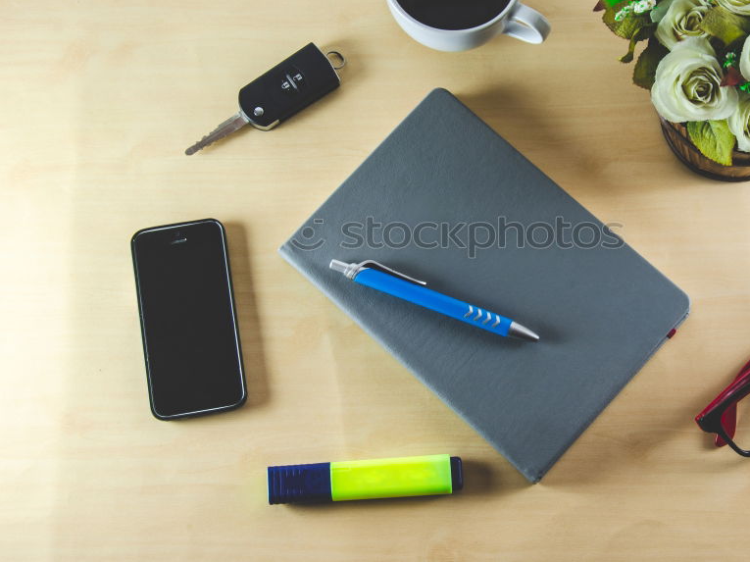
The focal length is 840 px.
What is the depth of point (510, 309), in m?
0.525
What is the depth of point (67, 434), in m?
0.537
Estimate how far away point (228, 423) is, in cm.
53.4
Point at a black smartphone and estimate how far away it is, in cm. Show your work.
Position in the image: (188, 320)
Edge pixels: (176, 224), (200, 414)
Size in pixels = sqrt((200 - 176)**2 + (414 - 224)**2) = 192 px
True size ~ 12.3 cm
Depth = focal length * true size / size in pixels = 840 * 12.3 / 192 = 53.8 cm
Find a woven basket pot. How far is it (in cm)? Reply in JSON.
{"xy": [743, 158], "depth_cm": 49.7}
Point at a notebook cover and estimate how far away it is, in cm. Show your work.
Position in the image: (500, 277)
Edge pixels: (362, 165), (615, 394)
Size in pixels = sqrt((615 - 362)**2 + (394 - 165)**2) = 341 px
True size ~ 21.5 cm
Depth = focal length * true size / size in pixels = 840 * 21.5 / 341 = 53.0 cm
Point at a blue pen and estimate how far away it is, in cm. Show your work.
Position in the image: (428, 297)
Edge pixels: (332, 260), (538, 338)
Size in pixels = sqrt((538 - 332)**2 + (338 - 260)**2) = 220 px
True size ~ 13.4 cm
Depth = focal length * true size / size in pixels = 840 * 13.4 / 220 = 51.2 cm
